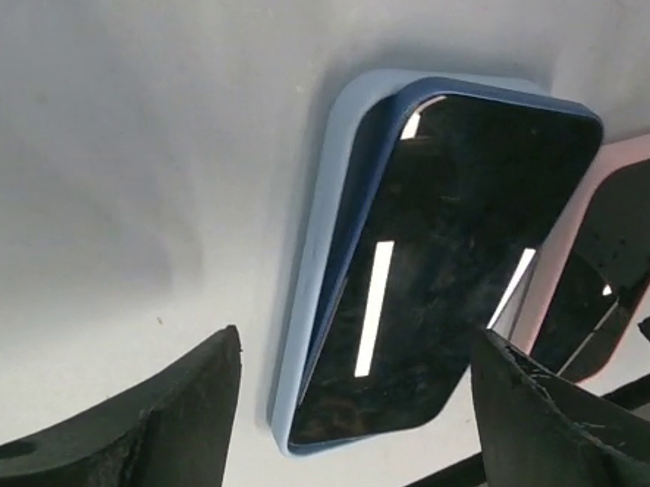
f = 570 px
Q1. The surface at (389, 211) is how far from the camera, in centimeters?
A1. 15.5

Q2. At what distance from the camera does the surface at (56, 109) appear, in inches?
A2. 4.8

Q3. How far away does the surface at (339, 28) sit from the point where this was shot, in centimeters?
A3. 13.7

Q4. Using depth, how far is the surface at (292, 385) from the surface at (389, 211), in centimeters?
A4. 7.5

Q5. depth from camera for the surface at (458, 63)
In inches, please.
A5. 6.2

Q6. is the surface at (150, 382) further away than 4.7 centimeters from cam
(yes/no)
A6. yes

